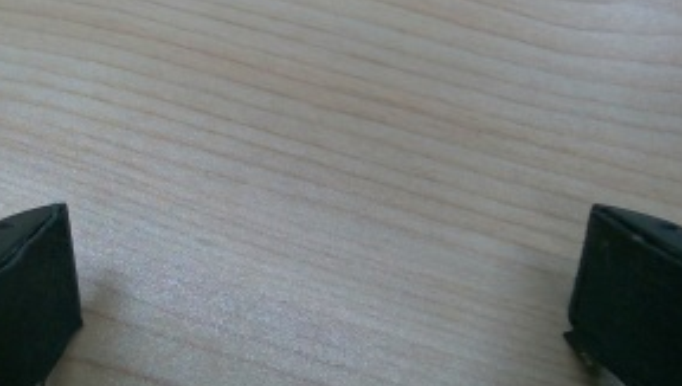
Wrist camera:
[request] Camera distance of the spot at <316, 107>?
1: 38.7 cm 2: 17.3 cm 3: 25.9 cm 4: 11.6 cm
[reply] 4
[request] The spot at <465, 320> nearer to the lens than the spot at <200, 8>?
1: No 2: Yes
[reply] 2
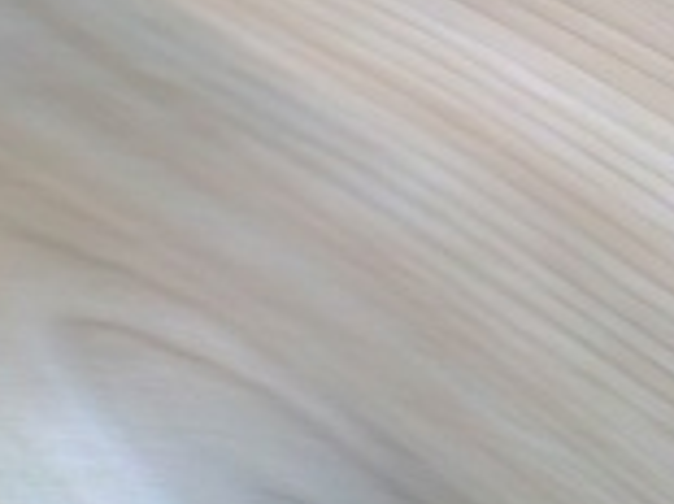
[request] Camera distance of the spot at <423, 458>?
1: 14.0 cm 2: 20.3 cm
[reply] 1
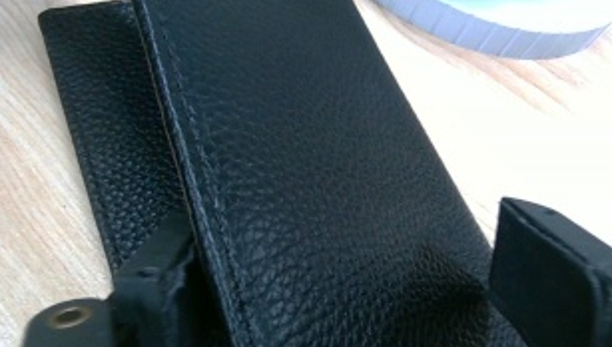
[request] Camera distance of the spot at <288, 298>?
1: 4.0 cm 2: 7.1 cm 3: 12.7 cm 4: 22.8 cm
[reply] 2
